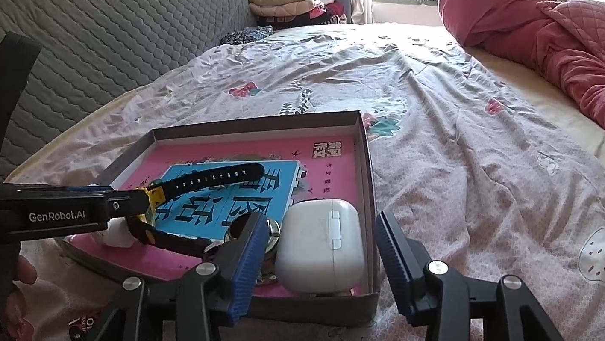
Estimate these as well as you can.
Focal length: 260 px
The width across the white earbud case at (322,246) works out to 4.4 cm.
